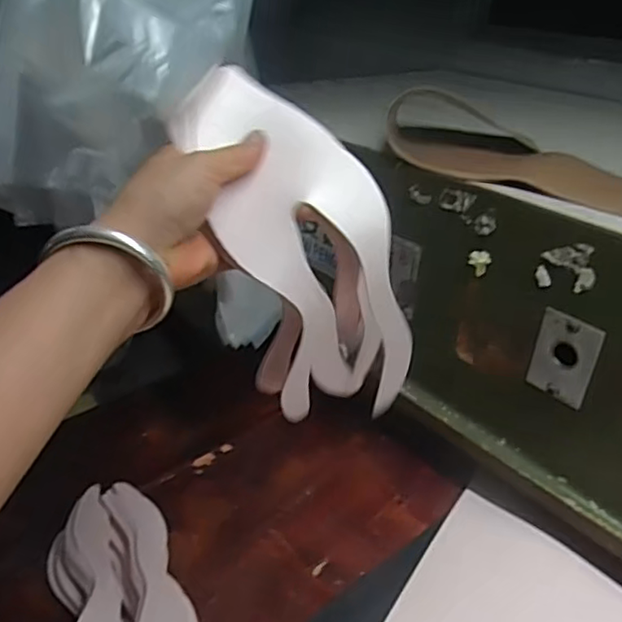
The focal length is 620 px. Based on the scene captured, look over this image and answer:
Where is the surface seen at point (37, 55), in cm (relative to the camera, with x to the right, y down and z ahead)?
(-21.1, -19.6, 47.5)

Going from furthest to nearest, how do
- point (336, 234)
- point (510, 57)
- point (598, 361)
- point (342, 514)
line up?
point (510, 57), point (342, 514), point (598, 361), point (336, 234)

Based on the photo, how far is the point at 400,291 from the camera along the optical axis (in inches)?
29.31

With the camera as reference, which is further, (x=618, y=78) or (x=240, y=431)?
(x=618, y=78)

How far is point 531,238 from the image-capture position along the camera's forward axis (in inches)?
23.43

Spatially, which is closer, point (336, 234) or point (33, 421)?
point (33, 421)

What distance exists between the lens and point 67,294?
29.9 cm

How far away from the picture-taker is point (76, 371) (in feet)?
1.00

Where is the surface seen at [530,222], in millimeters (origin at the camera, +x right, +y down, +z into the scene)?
(210, -84, 590)

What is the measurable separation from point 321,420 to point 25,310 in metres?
0.59

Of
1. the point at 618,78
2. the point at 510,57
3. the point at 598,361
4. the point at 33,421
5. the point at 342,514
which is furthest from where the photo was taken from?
the point at 510,57

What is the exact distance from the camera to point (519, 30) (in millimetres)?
1958

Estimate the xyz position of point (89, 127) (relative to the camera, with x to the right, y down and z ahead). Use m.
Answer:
(-0.179, -0.148, 0.499)

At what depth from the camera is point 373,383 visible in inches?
33.17

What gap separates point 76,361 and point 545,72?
2019mm

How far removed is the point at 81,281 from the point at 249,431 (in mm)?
563

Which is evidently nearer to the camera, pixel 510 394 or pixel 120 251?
pixel 120 251

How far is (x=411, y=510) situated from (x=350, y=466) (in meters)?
0.10

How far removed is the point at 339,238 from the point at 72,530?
1.538 feet

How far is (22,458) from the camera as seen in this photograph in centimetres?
28.9

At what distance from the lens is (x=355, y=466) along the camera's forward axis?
780mm

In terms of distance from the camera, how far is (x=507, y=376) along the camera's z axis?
0.66 m

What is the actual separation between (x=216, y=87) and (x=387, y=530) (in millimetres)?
516
